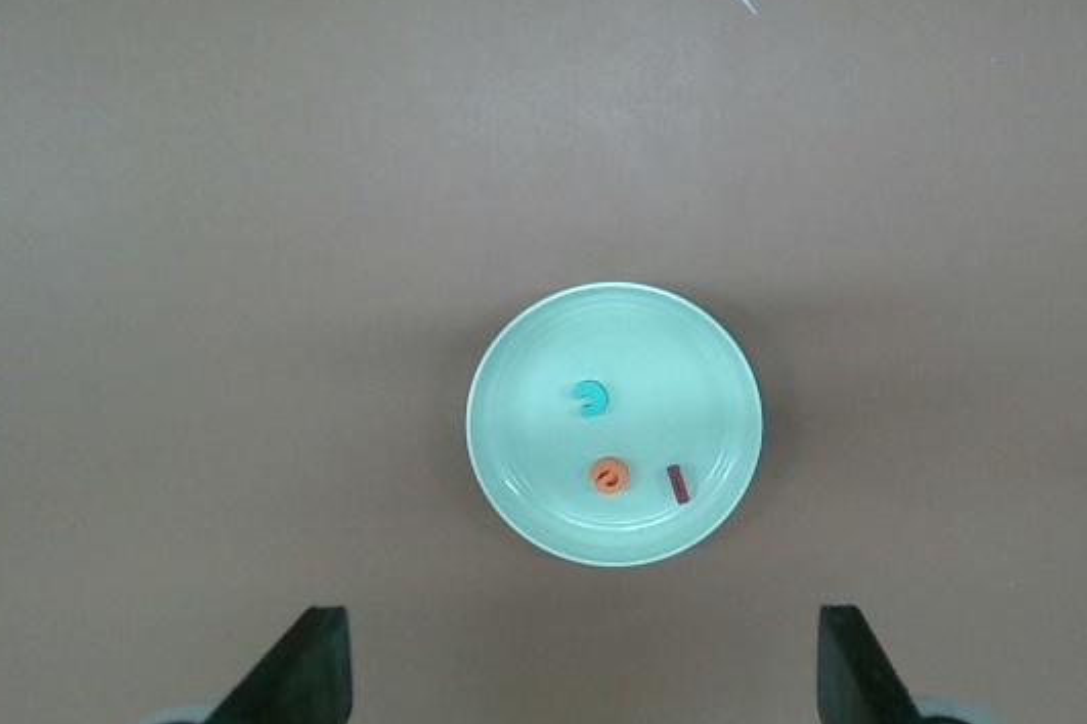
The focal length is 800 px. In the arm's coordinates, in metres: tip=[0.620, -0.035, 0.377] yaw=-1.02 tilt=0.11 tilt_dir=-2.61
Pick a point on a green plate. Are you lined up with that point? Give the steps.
Green plate: pixel (633, 344)
Going straight down, the gripper lands at: (622, 307)
Error right in the image ≈ 0.006 m
Error up in the image ≈ -0.026 m
Image right, in the arm's axes = (cos(yaw), sin(yaw)) = (cos(-1.02), sin(-1.02)) = (0.523, -0.852)
Image up, in the arm's axes = (-sin(yaw), cos(yaw)) = (0.852, 0.523)
Move = error right × image right + error up × image up = 0.006 × (0.523, -0.852) + (-0.026) × (0.852, 0.523) = (-0.019, -0.019) m
Target = tip + move = (0.620, -0.035) + (-0.019, -0.019) = (0.601, -0.054) m
Distance to move = √((-0.019)² + (-0.019)²) = 0.027 m
Lined up (within 0.02 m)? 0.027 ≥ 0.02, so no
